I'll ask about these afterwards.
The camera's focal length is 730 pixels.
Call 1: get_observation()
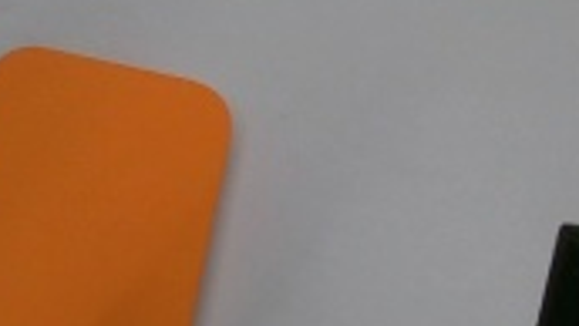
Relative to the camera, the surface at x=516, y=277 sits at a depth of 0.236 meters.
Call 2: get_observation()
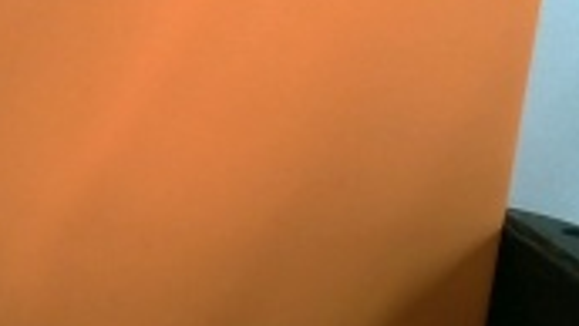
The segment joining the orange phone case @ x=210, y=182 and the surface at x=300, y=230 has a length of 0.011 meters.
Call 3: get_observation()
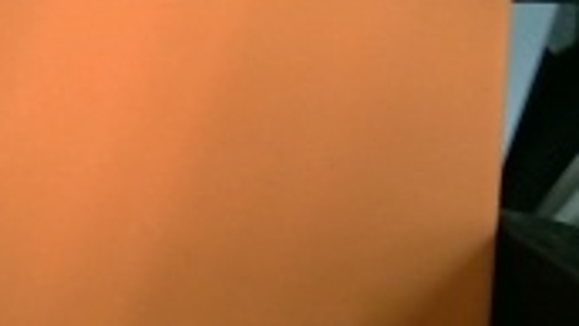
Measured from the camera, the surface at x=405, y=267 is 0.087 meters away.
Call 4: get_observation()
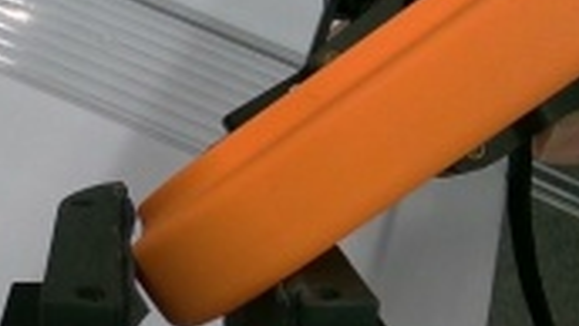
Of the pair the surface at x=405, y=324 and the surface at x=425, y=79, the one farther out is the surface at x=405, y=324.
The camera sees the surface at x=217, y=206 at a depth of 0.090 meters.
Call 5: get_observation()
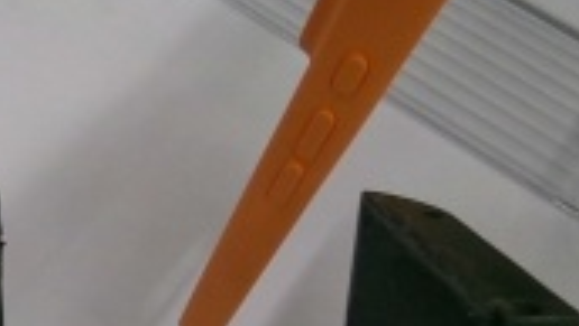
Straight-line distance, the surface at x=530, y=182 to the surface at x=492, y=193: 0.017 meters.
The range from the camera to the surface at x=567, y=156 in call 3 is 0.353 meters.
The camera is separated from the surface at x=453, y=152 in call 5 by 0.331 meters.
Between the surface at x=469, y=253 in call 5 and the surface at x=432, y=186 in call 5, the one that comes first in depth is the surface at x=469, y=253 in call 5.
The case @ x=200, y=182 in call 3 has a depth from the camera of 0.082 meters.
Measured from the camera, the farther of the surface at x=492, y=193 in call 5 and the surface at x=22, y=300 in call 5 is the surface at x=492, y=193 in call 5.
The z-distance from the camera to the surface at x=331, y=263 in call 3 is 0.085 meters.
